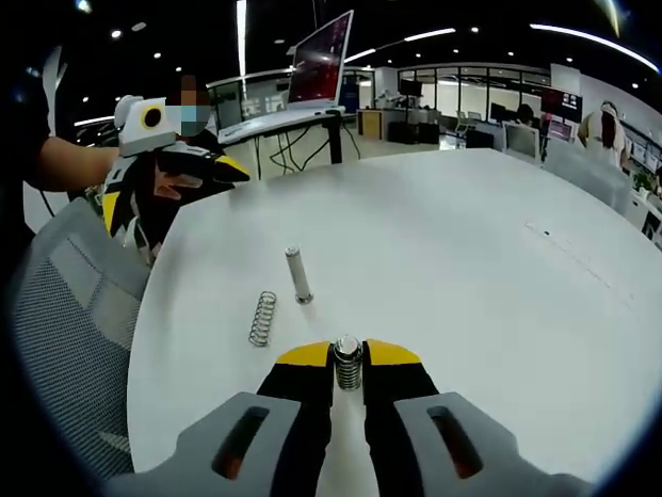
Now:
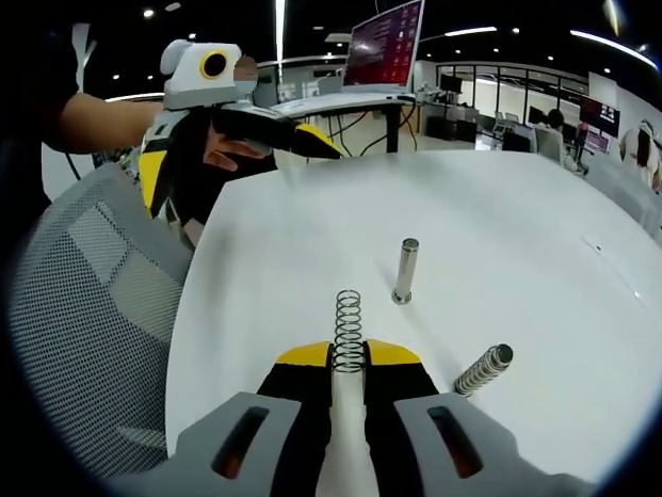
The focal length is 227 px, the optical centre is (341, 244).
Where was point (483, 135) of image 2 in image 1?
[447, 136]
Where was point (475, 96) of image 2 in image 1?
[437, 98]
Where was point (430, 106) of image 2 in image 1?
[391, 111]
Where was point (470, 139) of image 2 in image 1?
[433, 140]
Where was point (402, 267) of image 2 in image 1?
[290, 271]
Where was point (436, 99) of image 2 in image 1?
[398, 104]
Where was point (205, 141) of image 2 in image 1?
[153, 178]
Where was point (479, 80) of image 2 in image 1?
[440, 82]
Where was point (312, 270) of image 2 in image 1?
[237, 281]
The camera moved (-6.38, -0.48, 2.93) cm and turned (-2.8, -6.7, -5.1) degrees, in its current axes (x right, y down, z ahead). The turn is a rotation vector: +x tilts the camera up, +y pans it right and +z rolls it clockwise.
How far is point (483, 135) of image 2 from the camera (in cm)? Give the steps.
In image 1: (447, 136)
Lens distortion: too large to triangulate
Depth by eye ≈ 424.0 cm
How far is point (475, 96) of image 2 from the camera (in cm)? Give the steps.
In image 1: (437, 98)
Lens distortion: too large to triangulate
Depth by eye ≈ 410.5 cm
